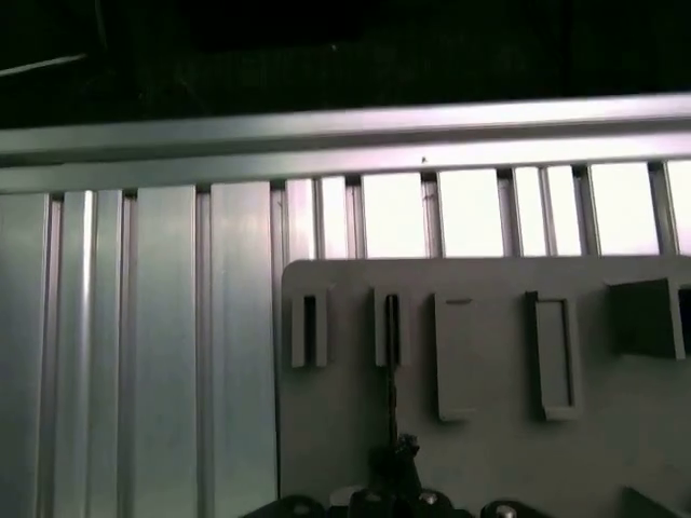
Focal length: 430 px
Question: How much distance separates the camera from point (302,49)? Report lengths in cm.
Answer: Close to 104.1 cm.

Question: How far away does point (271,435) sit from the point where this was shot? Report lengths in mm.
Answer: That's 209 mm.

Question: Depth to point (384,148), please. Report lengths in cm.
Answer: Approximately 22.4 cm.

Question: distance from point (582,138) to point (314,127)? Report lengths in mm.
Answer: Estimated: 142 mm.

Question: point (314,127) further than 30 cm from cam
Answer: No.

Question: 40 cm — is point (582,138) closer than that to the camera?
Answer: Yes.

